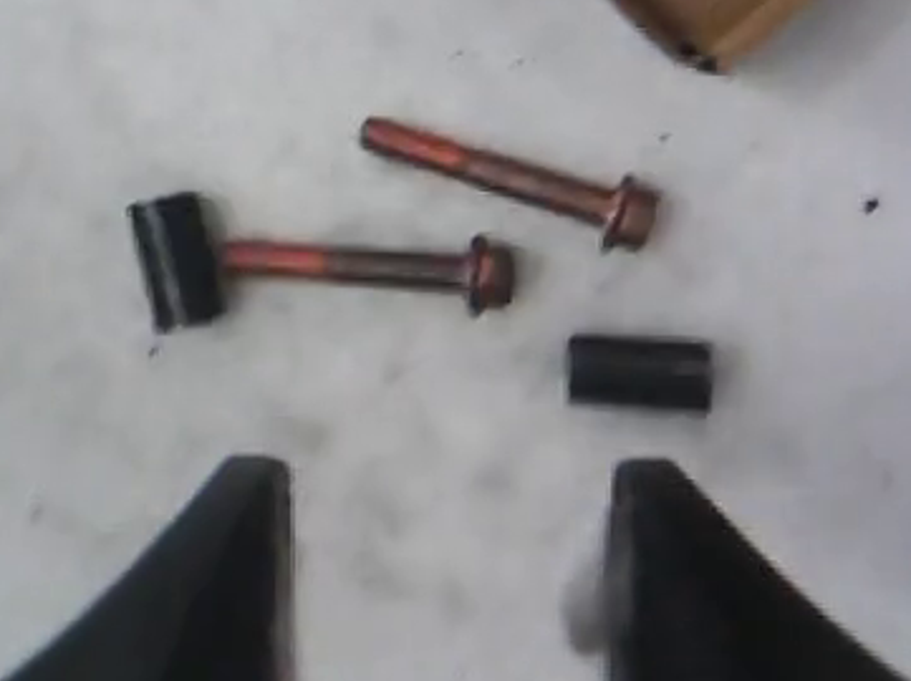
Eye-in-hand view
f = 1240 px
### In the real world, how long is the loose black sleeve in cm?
3.3 centimetres or so.

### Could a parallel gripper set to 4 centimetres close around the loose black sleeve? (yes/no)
Yes

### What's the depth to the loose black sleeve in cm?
That's 29.1 centimetres.

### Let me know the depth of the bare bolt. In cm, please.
29.8 centimetres or so.

